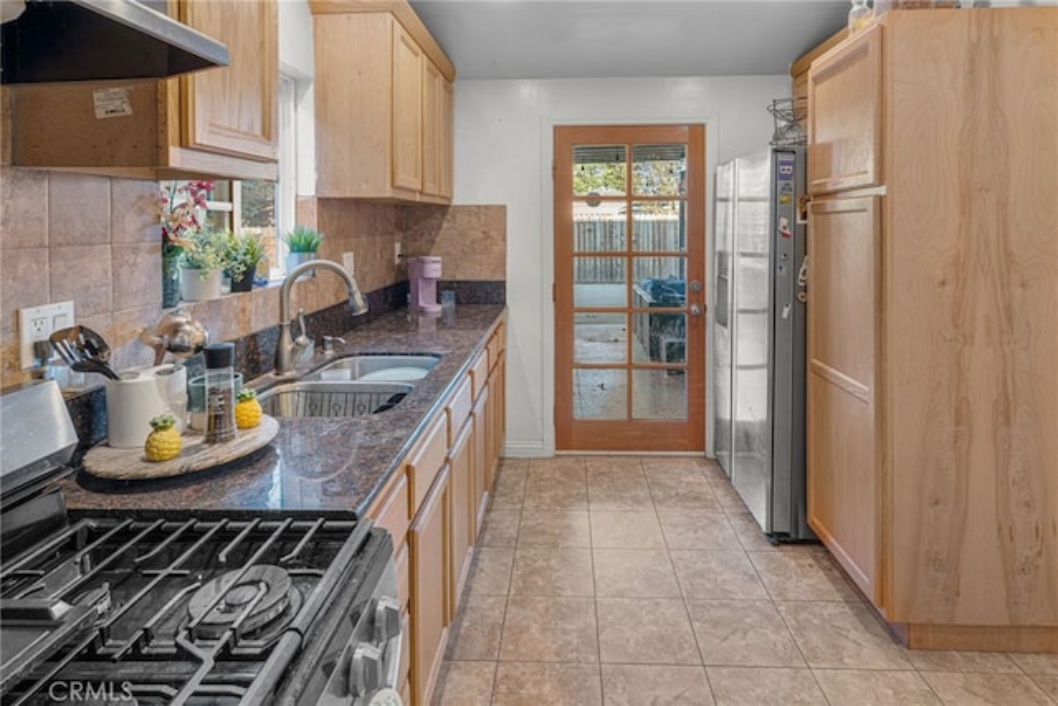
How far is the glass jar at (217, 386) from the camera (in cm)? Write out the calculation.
Edges: (218, 343), (220, 442)
True span ≈ 20.0 cm
Span in the image = √((220 − 218)² + (442 − 343)²) = 99 px
Focal length ≈ 750 px
Depth = focal length × true span ÷ span in the image = 750 × 20.0 ÷ 99 = 151.5 cm
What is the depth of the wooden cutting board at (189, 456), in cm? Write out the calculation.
Edges: (81, 469), (279, 432)
True span ≈ 37.4 cm
Span in the image = √((279 − 81)² + (469 − 432)²) = 201 px
Depth = focal length × true span ÷ span in the image = 750 × 37.4 ÷ 201 = 139.6 cm
